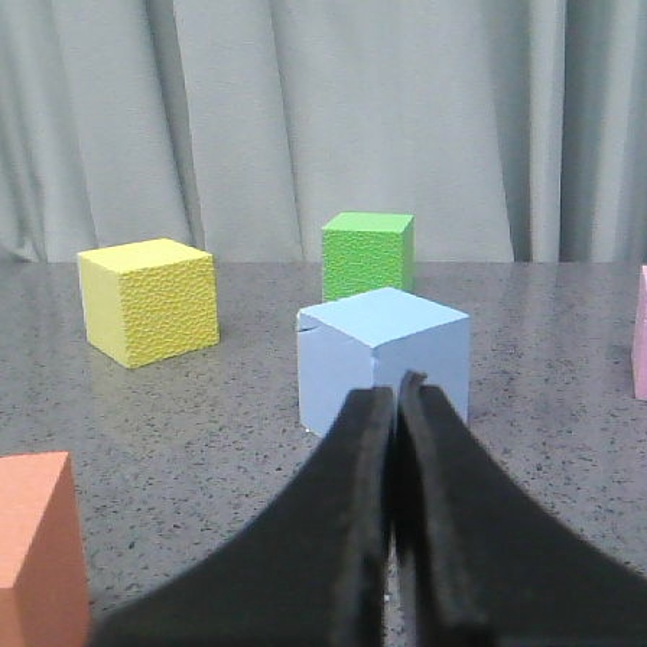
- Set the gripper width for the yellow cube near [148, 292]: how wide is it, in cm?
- About 8.3 cm
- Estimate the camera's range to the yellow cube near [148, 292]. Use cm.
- About 41.8 cm
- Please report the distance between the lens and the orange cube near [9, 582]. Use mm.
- About 160 mm
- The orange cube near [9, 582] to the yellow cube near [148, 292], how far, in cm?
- About 27.0 cm
